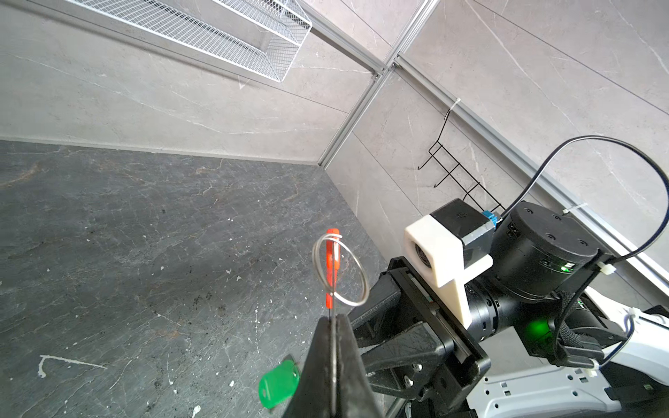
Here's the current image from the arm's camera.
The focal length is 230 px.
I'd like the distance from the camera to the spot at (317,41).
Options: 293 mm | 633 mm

633 mm

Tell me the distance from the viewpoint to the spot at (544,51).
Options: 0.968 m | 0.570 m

0.570 m

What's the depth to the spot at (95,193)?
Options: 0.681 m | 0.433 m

0.433 m

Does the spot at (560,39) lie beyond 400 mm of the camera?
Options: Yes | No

Yes

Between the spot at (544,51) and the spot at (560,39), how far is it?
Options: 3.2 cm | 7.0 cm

3.2 cm

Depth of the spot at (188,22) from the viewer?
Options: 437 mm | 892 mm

437 mm

